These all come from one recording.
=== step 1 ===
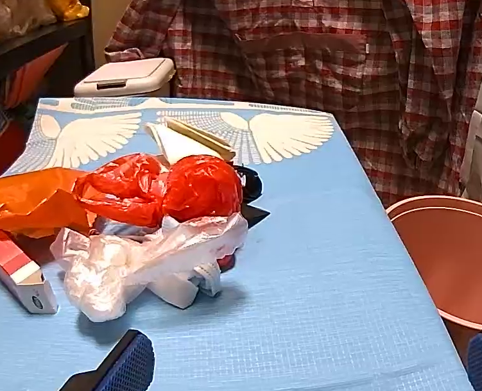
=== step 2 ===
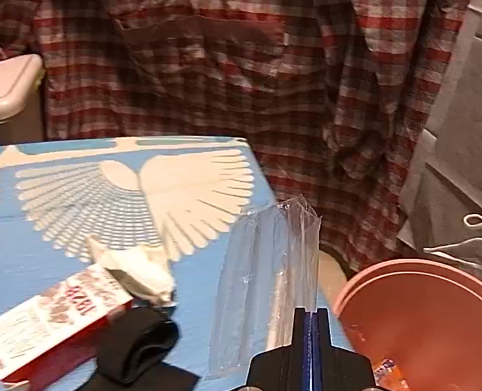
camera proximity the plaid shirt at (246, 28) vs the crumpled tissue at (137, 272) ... crumpled tissue
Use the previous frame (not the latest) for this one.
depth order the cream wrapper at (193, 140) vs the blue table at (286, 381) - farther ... cream wrapper
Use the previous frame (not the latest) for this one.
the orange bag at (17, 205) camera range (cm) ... 31.3
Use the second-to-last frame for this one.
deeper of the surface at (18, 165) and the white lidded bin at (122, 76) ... white lidded bin at (122, 76)
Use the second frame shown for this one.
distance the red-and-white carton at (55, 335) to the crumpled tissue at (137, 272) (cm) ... 8.5
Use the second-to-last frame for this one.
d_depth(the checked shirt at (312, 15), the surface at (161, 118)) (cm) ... 17.9
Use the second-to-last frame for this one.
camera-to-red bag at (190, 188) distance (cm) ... 30.4
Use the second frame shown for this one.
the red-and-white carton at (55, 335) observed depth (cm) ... 23.5
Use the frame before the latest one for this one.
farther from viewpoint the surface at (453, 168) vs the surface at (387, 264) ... surface at (453, 168)
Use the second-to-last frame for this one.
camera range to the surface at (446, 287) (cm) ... 54.2
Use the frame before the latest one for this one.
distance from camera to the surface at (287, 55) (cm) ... 84.2
